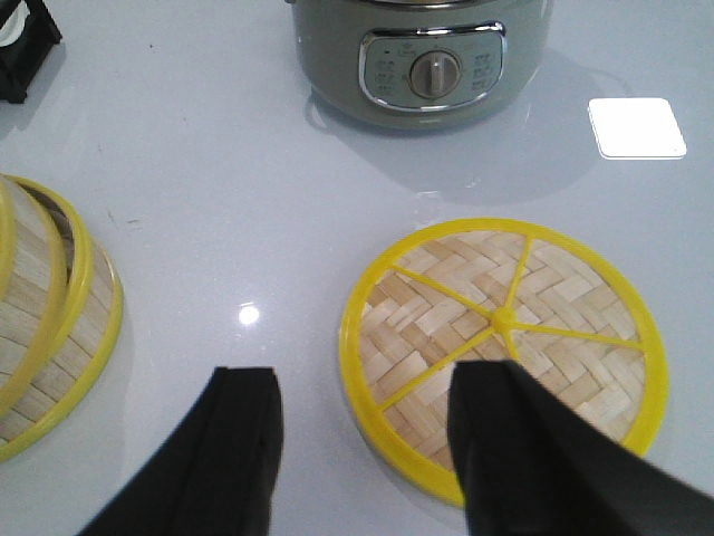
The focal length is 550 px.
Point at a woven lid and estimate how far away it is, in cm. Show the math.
Position in the image: (466, 289)
Edge pixels: (348, 391), (646, 310)
Apparent span = sqrt((646 - 348)^2 + (391 - 310)^2) = 309 px
True span ≈ 21.7 cm
Distance = focal length * true span / apparent span = 550 * 21.7 / 309 = 38.6 cm
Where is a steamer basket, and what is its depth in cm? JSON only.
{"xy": [87, 329], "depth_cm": 38.0}
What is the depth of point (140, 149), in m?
0.540
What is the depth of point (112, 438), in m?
0.375
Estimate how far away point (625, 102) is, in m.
0.547
